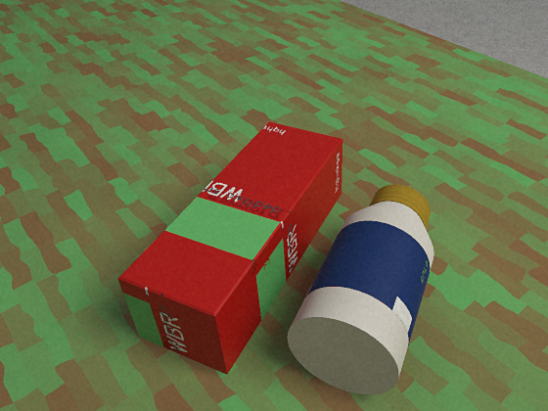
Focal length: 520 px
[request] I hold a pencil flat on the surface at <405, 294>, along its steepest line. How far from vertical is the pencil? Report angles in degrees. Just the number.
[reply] 40
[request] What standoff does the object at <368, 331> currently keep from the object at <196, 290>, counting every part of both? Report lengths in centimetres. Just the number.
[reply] 2.0
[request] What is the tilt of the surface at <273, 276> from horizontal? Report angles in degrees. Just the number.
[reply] 90
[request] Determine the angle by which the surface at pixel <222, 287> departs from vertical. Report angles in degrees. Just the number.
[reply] 90
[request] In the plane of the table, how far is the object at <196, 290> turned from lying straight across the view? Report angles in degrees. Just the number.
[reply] 62
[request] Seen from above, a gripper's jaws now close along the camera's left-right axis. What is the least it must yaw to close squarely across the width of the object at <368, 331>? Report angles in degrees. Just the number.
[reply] 28
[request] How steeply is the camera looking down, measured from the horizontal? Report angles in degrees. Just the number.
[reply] 41
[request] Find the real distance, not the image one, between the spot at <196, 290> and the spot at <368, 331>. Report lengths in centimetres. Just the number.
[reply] 6.8
